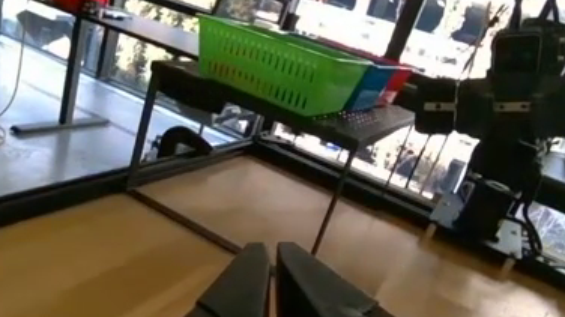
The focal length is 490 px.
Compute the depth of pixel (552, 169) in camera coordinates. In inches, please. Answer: 46.1 inches
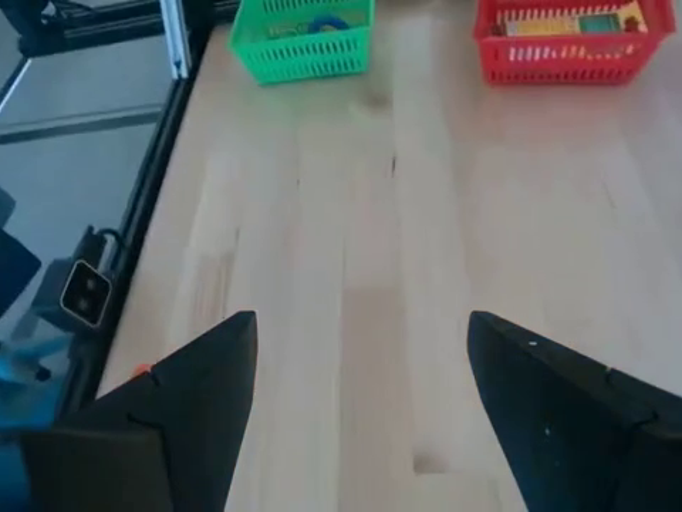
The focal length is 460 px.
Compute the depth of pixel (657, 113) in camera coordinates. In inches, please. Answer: 15.7 inches
